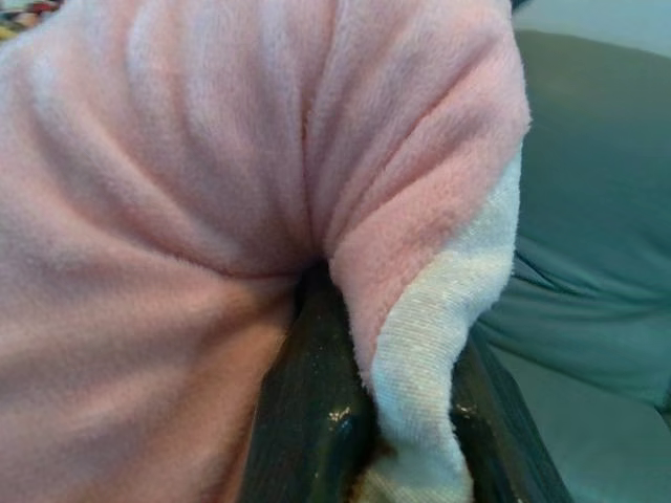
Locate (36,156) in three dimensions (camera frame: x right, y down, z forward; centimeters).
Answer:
(-5.0, -1.5, 7.1)

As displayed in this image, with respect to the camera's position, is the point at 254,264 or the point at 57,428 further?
the point at 254,264

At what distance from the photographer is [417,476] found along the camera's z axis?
6.0 centimetres

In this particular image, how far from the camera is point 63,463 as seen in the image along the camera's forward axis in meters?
0.067

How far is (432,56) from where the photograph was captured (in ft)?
0.227

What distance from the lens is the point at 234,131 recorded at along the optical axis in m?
0.074

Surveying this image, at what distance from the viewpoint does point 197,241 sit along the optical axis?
0.079 meters

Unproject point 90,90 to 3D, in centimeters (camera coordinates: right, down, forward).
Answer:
(-4.3, -2.8, 7.4)

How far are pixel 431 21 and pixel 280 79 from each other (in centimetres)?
2.6

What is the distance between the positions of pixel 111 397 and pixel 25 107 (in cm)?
5.1

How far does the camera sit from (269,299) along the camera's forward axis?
8.7 cm

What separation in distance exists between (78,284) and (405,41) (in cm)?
6.5

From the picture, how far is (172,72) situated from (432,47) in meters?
0.044

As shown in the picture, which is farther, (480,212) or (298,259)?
(298,259)

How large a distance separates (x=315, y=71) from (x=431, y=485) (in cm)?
6.7

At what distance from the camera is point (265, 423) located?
2.41 inches

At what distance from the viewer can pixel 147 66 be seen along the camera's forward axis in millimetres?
73

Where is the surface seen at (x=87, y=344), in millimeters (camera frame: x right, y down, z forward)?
(-39, 15, 67)

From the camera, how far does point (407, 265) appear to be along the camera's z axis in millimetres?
61

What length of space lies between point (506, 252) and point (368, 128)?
0.100 feet
